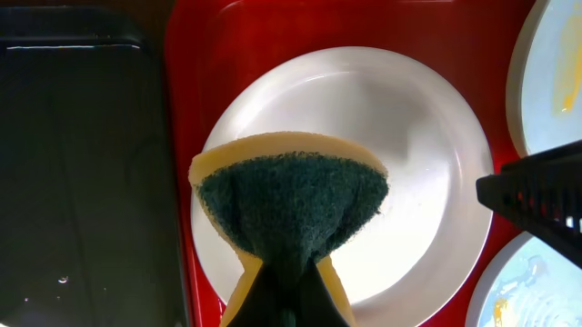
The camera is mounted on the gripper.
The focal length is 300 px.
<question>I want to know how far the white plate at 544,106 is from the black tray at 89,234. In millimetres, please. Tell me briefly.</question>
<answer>Straight line: 305 mm.</answer>
